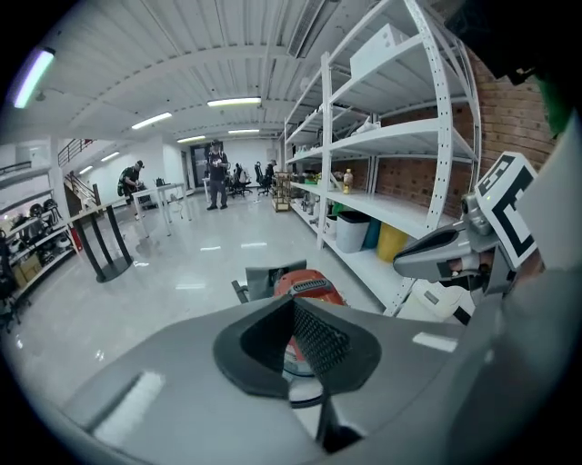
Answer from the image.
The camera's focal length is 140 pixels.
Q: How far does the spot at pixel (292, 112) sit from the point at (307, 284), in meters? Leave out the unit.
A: 2.72
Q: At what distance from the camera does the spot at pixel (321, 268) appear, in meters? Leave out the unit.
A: 1.17
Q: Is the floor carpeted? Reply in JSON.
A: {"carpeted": false}
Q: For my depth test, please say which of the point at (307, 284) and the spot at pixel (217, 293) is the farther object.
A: spot at pixel (217, 293)
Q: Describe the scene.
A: This is a fisheye view of a bright workshop-like room with a shiny pale floor and strip lights on the ceiling. Tall white metal shelves stand on the right in front of a brick wall, while tables, chairs and a few people are in the background. Dark gripper jaws are in the foreground, with a red-orange object just beyond them.
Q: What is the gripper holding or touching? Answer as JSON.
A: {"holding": null, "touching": "unclear", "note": "a red-orange object is just beyond the jaws, but contact can't be confirmed"}
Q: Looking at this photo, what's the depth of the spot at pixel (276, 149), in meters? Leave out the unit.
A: 5.89
